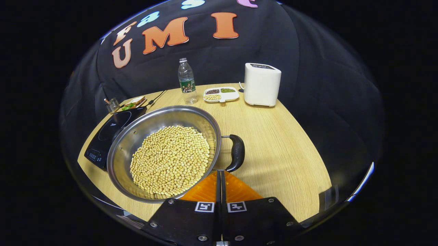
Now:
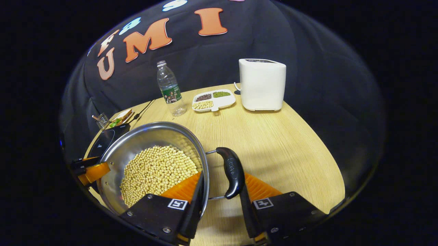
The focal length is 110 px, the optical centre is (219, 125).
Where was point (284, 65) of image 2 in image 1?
[280, 72]
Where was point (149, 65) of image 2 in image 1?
[165, 59]
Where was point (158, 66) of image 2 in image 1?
[181, 62]
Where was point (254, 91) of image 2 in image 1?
[255, 90]
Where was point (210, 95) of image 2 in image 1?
[218, 90]
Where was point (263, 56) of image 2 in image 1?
[266, 61]
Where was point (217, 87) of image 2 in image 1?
[224, 85]
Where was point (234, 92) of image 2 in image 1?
[239, 90]
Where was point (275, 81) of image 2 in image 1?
[270, 83]
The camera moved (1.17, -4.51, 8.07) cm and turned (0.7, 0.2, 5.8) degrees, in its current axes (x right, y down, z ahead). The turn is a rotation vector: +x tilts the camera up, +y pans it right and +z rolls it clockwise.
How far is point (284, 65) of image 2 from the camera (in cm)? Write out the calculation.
Match in image 1: (280, 72)
Lens distortion: too large to triangulate
Depth: about 19.4 cm
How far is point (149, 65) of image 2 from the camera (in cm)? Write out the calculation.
Match in image 1: (165, 59)
Lens distortion: too large to triangulate
Depth: about 45.9 cm
